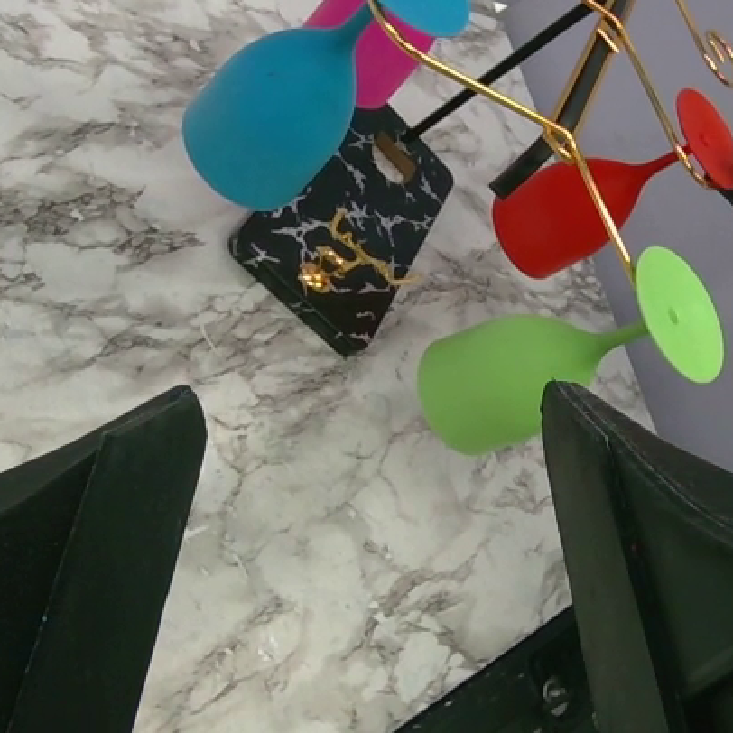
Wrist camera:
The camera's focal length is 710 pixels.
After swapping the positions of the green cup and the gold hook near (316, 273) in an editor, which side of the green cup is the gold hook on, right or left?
right
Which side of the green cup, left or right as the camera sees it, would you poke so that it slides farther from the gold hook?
left
